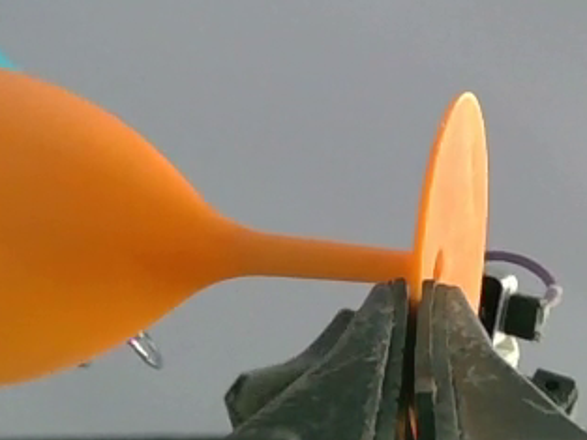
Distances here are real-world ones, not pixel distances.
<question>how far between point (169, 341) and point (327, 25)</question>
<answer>373mm</answer>
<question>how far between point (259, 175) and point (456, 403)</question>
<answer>790mm</answer>
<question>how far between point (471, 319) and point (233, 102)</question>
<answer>774mm</answer>
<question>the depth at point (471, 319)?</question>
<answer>116mm</answer>
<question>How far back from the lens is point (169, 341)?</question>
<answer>883mm</answer>
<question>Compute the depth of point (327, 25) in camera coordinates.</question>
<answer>863mm</answer>
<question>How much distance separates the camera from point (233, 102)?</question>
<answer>872mm</answer>
